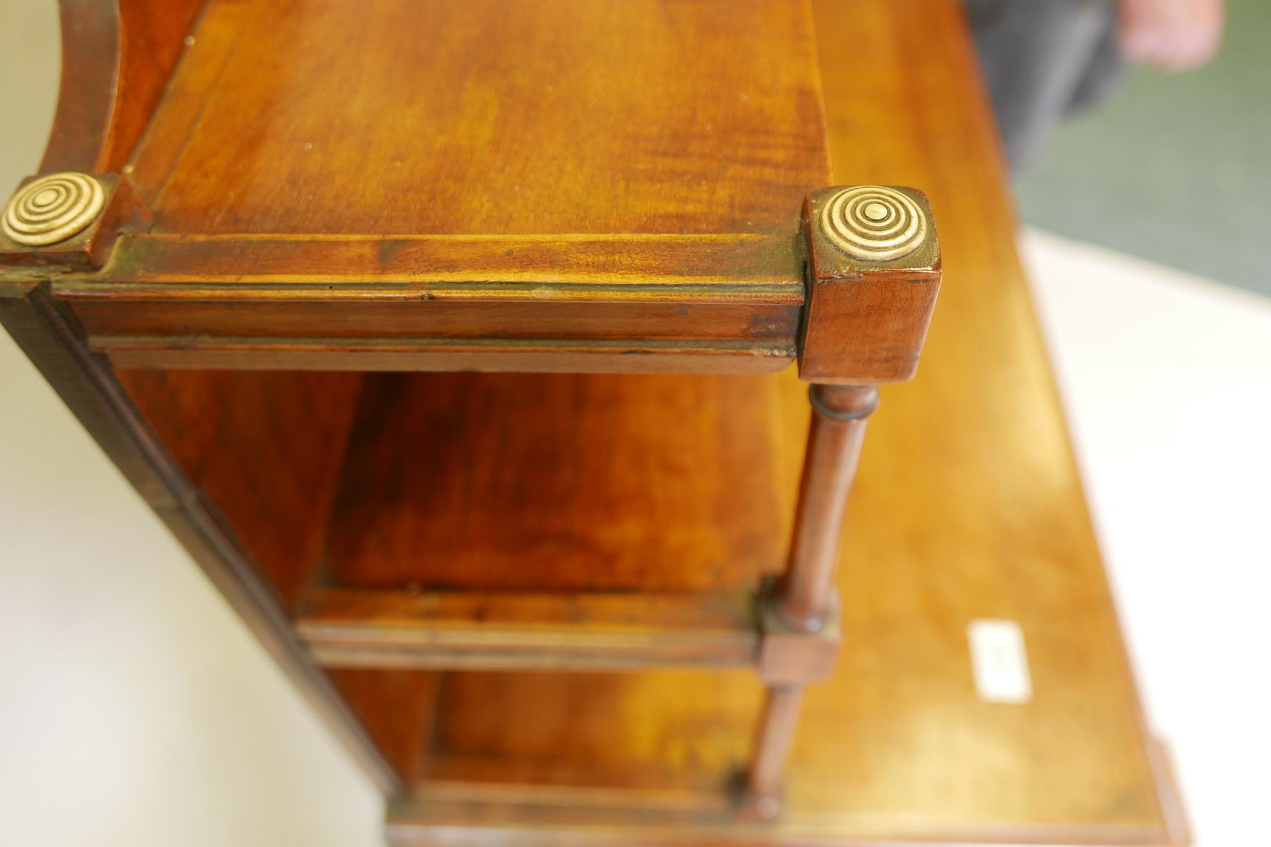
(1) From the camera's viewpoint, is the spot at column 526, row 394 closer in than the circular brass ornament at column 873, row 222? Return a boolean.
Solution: false
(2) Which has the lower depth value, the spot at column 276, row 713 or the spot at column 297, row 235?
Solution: spot at column 297, row 235
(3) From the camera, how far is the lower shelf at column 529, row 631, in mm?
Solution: 464
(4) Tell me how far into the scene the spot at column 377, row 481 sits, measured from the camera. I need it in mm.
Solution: 512
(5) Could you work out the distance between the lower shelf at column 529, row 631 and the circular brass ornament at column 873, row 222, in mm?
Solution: 197
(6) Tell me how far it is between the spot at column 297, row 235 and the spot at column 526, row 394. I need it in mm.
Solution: 204
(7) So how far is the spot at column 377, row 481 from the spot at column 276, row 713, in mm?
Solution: 98
